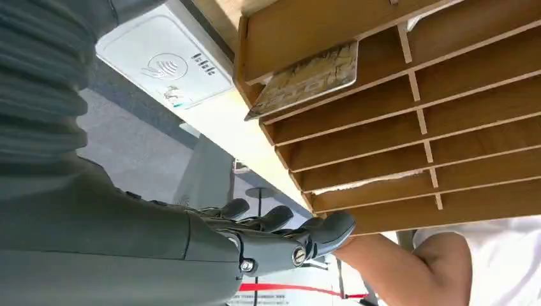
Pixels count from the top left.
Are the camera and the white card sensor separated by more than 500 millimeters?

no

